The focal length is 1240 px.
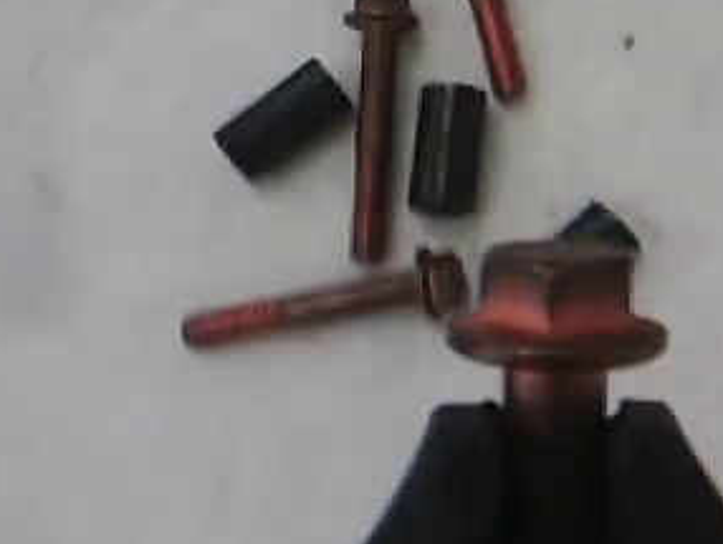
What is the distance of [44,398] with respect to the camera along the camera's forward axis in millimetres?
342

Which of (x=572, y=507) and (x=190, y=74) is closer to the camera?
(x=572, y=507)

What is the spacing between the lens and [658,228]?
0.311 metres

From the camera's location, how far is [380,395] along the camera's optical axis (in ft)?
1.060

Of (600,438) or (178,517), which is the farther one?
(178,517)

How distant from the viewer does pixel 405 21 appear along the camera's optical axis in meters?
0.318

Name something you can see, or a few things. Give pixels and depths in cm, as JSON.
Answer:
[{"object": "copper bolt", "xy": [554, 304], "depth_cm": 10.3}]

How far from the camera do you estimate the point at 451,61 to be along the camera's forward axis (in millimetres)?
325

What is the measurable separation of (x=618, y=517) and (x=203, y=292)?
25.3 cm

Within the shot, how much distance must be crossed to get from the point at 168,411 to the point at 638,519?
0.843ft

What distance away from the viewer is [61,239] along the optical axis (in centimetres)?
34.5

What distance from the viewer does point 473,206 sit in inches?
12.37

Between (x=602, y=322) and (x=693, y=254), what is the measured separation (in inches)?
8.42

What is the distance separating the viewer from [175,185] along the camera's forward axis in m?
0.340

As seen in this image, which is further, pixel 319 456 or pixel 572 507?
pixel 319 456

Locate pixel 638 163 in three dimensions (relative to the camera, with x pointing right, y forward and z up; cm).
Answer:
(7.1, 31.3, 2.7)

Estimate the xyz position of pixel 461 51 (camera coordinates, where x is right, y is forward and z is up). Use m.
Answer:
(0.026, 0.325, 0.058)

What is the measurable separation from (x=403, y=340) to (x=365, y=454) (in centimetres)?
2.9
